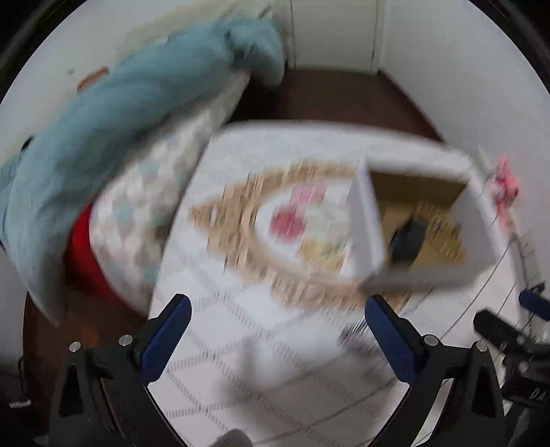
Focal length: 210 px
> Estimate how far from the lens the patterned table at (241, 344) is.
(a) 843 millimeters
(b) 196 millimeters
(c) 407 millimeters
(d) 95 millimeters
(b) 196 millimeters
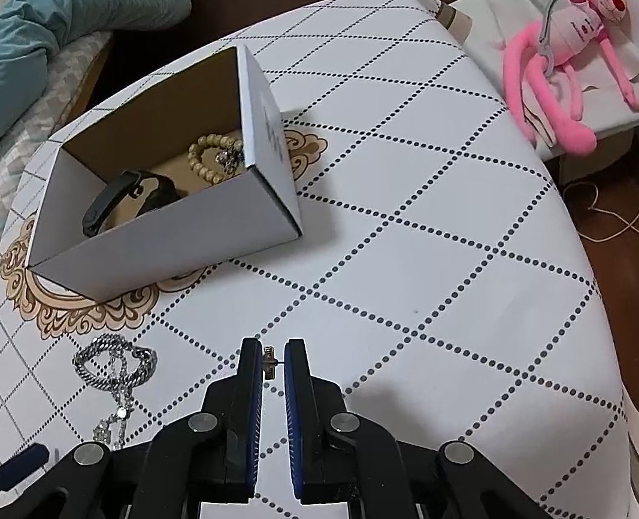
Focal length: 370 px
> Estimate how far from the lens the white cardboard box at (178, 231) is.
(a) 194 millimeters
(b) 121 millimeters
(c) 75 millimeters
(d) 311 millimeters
(a) 194 millimeters
